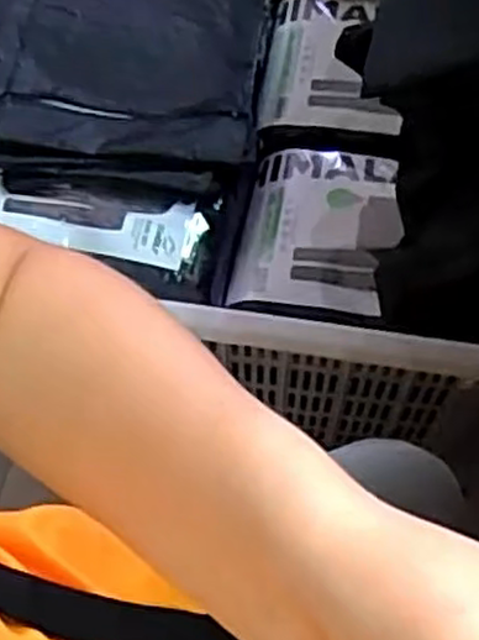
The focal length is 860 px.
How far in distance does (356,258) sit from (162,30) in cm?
37.1

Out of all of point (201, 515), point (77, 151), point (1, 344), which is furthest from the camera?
point (77, 151)

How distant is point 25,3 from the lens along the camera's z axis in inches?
39.28

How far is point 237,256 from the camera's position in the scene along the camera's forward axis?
0.94m

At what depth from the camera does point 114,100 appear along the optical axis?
929 millimetres

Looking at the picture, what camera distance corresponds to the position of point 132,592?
0.56 m

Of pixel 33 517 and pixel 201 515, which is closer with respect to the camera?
pixel 201 515

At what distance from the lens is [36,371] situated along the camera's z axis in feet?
0.95

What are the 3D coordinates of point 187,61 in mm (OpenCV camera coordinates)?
(-61, -298, 971)

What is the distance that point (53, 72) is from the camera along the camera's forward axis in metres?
0.95

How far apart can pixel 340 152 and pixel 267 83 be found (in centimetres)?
14.7

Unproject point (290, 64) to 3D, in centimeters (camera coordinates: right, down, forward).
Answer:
(6.1, -30.9, 102.7)

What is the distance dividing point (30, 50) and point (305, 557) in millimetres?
902

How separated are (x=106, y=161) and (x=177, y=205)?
0.288 feet

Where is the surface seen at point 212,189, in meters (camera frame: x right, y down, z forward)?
(-0.029, -0.140, 0.914)

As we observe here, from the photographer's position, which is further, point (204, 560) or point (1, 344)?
point (1, 344)

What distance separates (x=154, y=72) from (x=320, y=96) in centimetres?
19.3

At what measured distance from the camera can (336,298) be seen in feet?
2.83

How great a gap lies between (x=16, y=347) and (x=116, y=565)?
1.003 feet

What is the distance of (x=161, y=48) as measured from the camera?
3.224 ft

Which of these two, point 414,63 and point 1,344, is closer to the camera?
point 1,344

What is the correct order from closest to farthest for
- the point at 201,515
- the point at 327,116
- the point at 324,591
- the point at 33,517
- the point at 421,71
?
the point at 324,591
the point at 201,515
the point at 421,71
the point at 33,517
the point at 327,116

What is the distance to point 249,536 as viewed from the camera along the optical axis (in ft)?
0.70
